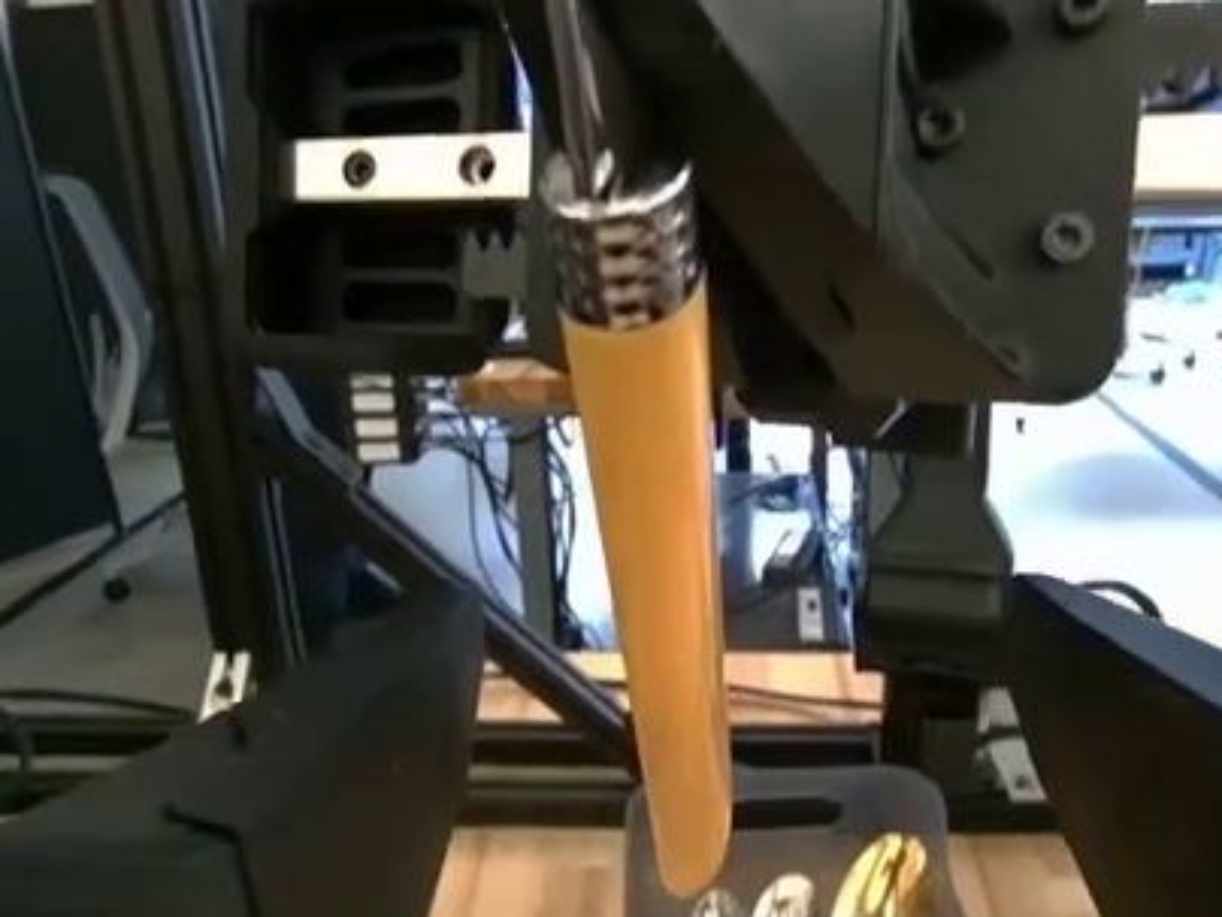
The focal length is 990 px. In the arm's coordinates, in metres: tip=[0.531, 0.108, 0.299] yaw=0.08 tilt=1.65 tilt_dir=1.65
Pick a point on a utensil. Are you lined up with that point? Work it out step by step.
Utensil: at (651, 534)
Going straight down, the gripper lands at: (767, 634)
Offset right in the picture ≈ -0.011 m
Offset up in the picture ≈ -0.024 m (measured in the arm's xy plane; from this camera angle, the point appears above the landing spot)
Picture right, in the arm's axes = (cos(yaw), sin(yaw)) = (cos(0.08), sin(0.08)) = (0.997, 0.080)
Picture up, in the arm's axes = (-sin(yaw), cos(yaw)) = (-0.080, 0.997)
Move = offset right × picture right + offset up × picture up = -0.011 × (0.997, 0.080) + (-0.024) × (-0.080, 0.997) = (-0.009, -0.025) m
New position = tip + move = (0.531, 0.108) + (-0.009, -0.025) = (0.522, 0.083) m
Distance to move = √((-0.009)² + (-0.025)²) = 0.027 m
Lined up (within 0.02 m)? 0.027 ≥ 0.02, so no
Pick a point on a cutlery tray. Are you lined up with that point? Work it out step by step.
Cutlery tray: at (902, 806)
Going straight down, the gripper lands at: (767, 634)
Offset right in the picture ≈ 0.079 m
Offset up in the picture ≈ 0.294 m (measured in the arm's xy plane; from this camera angle, the point appears below the landing spot)
Picture right, in the arm's axes = (cos(yaw), sin(yaw)) = (cos(0.08), sin(0.08)) = (0.997, 0.080)
Picture up, in the arm's axes = (-sin(yaw), cos(yaw)) = (-0.080, 0.997)
Move = offset right × picture right + offset up × picture up = 0.079 × (0.997, 0.080) + 0.294 × (-0.080, 0.997) = (0.055, 0.299) m
New position = tip + move = (0.531, 0.108) + (0.055, 0.299) = (0.586, 0.407) m
Distance to move = √(0.055² + 0.299²) = 0.304 m
Lined up (within 0.02 m)? 0.304 ≥ 0.02, so no
